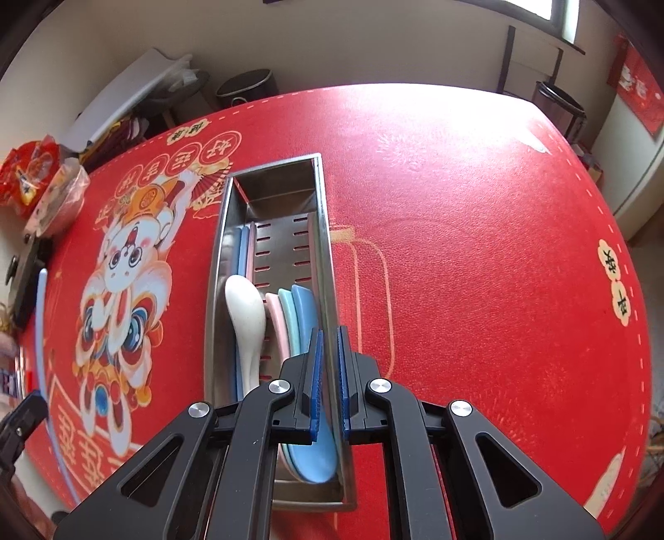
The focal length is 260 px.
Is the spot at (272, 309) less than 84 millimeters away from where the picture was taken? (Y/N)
N

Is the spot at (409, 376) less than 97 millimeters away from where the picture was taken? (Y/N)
N

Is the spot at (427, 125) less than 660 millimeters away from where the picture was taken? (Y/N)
Y

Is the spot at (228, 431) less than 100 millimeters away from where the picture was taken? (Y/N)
Y

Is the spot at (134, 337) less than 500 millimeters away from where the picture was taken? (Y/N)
Y

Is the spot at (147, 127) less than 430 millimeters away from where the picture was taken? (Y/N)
N

